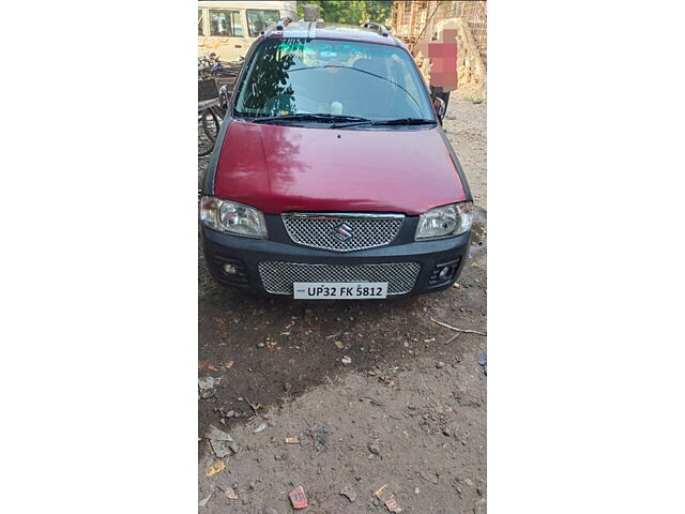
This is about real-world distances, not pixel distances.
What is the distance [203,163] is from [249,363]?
4.04 metres

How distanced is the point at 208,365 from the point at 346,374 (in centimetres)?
78

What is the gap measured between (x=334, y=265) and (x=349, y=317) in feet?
1.84

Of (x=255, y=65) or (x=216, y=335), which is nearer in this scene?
(x=216, y=335)

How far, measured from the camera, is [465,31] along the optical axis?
12.4m

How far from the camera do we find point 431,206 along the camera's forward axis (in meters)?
2.50

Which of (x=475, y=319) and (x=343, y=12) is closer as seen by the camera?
(x=475, y=319)

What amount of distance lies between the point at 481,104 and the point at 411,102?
25.0 feet

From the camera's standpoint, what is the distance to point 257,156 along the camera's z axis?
2668mm

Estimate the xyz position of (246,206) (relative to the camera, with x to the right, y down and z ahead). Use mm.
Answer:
(-523, -278, 2428)

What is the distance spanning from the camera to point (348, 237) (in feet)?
7.94

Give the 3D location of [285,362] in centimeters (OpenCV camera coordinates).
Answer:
(-33, 60, 254)

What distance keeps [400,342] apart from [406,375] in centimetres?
27

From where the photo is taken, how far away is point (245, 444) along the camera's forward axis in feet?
6.79

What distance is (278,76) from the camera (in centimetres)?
328

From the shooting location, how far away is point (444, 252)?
8.47 feet

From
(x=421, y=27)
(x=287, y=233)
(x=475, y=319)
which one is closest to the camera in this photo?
(x=287, y=233)

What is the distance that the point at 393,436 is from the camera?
215 centimetres

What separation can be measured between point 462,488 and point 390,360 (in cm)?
82

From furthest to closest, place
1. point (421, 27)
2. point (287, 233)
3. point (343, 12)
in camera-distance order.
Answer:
point (343, 12) > point (421, 27) > point (287, 233)

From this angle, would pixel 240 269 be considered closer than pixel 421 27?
Yes

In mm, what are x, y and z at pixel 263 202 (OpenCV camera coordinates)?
(-425, -292, 2402)

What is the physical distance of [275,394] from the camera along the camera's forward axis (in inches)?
92.3
